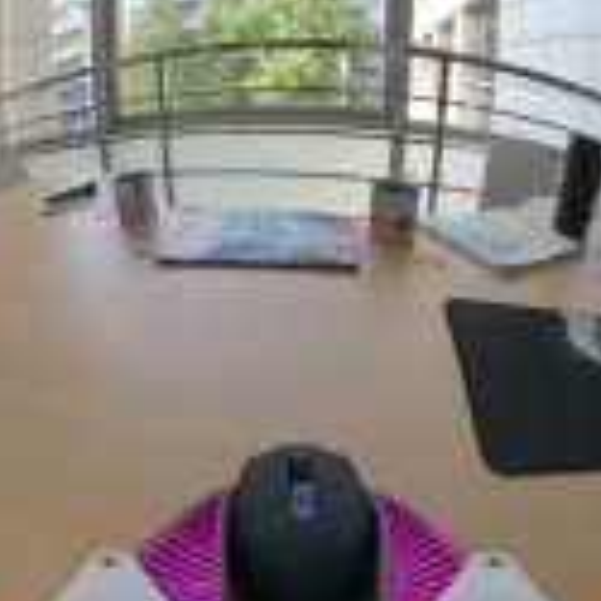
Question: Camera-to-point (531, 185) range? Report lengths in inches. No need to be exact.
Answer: 52 inches

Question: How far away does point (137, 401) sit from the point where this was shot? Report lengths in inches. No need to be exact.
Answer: 14 inches

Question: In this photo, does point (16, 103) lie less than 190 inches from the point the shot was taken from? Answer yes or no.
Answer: yes

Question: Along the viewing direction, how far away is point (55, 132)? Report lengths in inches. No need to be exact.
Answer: 82 inches

